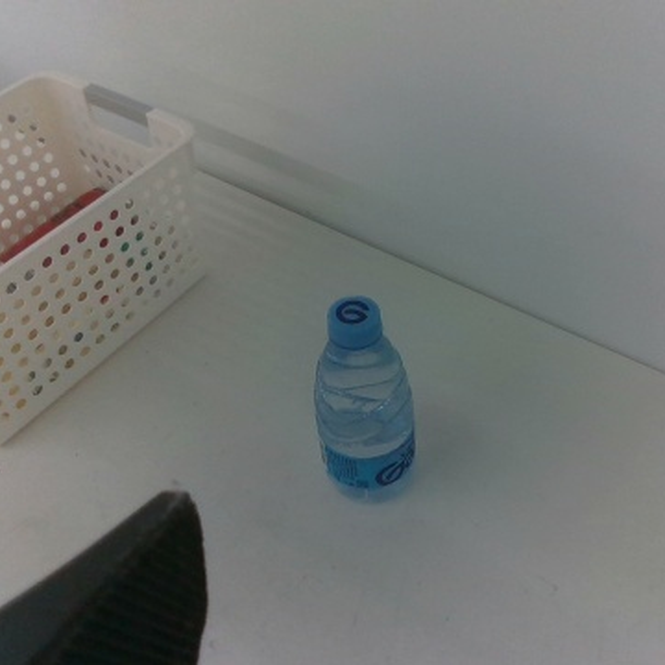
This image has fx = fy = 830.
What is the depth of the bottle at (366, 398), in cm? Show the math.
Actual size ≈ 6.1 cm
Endpoints: (314, 403), (410, 394)
Apparent size = √((410 − 314)² + (403 − 394)²) = 96 px
Depth = focal length × actual size ÷ apparent size = 830 × 6.1 ÷ 96 = 52.7 cm
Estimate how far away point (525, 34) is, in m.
0.554
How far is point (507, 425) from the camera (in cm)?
63.6
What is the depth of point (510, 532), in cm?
57.1
